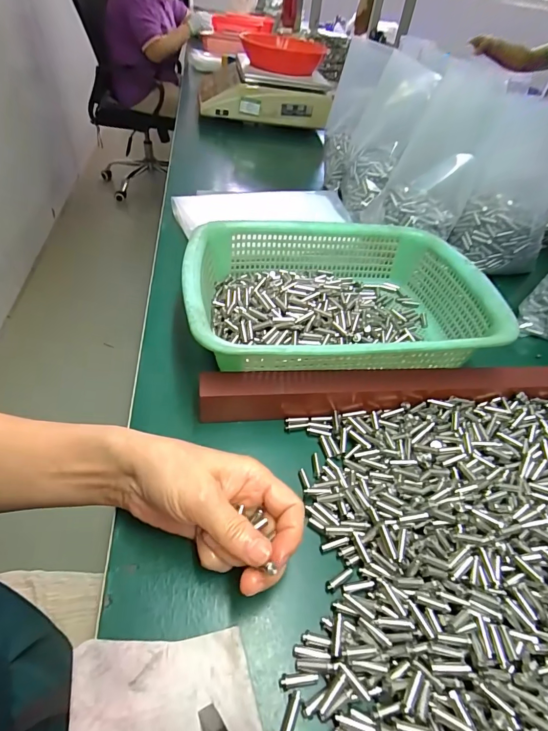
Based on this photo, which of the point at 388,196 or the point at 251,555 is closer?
the point at 251,555

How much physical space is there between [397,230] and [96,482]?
16.65 inches

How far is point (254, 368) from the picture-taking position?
321 millimetres

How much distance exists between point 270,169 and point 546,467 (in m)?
0.959

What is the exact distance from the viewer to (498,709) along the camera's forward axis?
0.200 m

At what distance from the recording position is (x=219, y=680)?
0.204 meters

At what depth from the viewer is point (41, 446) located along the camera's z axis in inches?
9.85

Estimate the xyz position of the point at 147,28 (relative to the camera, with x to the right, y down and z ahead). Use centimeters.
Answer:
(-59.9, -159.7, 177.4)

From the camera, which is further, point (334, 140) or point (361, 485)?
point (334, 140)

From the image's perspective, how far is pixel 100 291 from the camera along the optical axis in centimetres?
198.9

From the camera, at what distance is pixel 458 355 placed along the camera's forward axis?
0.343 metres

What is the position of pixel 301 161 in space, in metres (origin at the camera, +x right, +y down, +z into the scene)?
(0.072, -0.545, 0.999)

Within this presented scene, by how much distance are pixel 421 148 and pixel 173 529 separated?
0.540 meters

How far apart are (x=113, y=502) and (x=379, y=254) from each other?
40.5 centimetres

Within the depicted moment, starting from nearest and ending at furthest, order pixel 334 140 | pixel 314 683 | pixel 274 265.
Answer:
pixel 314 683, pixel 274 265, pixel 334 140

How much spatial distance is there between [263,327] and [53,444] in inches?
7.69

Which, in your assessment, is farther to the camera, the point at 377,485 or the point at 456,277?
the point at 456,277

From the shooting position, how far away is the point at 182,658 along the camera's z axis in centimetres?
20.8

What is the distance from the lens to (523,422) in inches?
13.63

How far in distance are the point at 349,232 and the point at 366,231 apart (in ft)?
0.076

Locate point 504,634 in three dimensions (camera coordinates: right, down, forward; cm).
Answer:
(14.2, 16.6, 23.1)

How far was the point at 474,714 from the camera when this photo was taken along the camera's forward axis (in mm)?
195

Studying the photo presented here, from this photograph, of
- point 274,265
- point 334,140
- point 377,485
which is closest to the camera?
point 377,485
